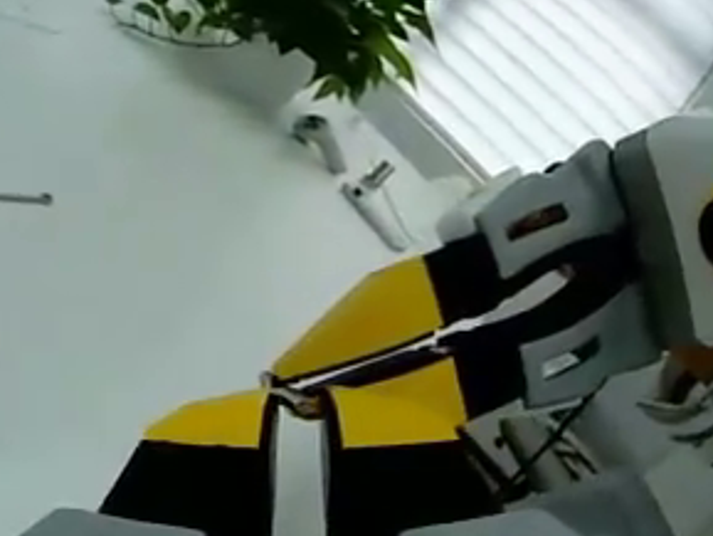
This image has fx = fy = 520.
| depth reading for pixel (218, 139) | 598mm |
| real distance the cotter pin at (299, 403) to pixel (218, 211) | 367mm |
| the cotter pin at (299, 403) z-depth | 132mm |
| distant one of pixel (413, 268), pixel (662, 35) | pixel (662, 35) |
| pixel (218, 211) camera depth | 471mm |
